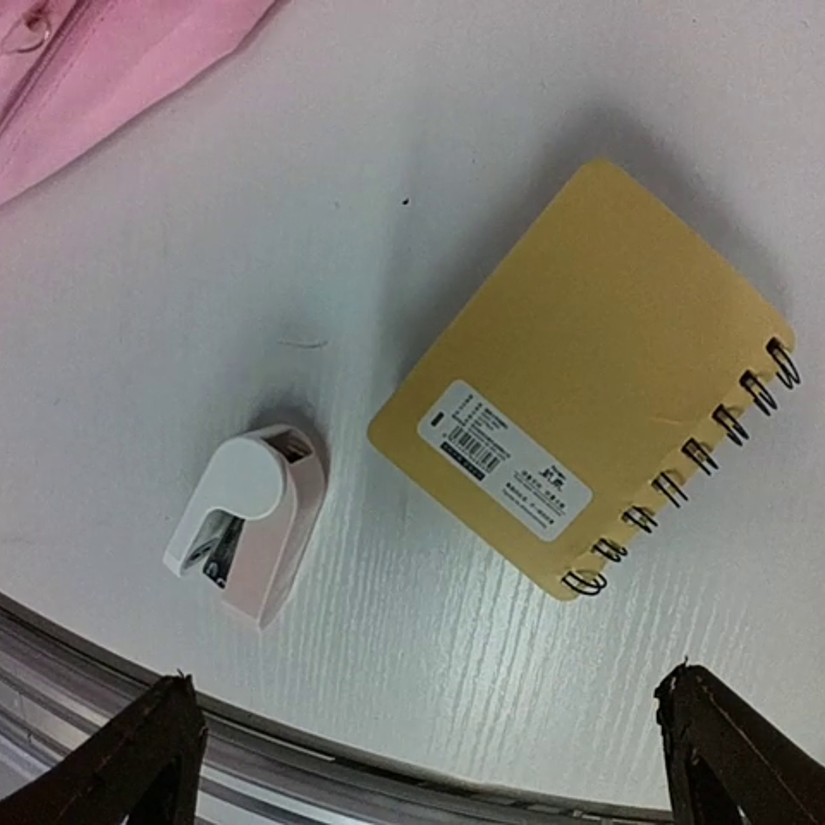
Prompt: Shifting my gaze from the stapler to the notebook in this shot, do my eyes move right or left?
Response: Right.

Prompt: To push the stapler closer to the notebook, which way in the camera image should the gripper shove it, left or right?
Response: Right.

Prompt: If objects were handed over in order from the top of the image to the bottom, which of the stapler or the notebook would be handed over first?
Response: The notebook.

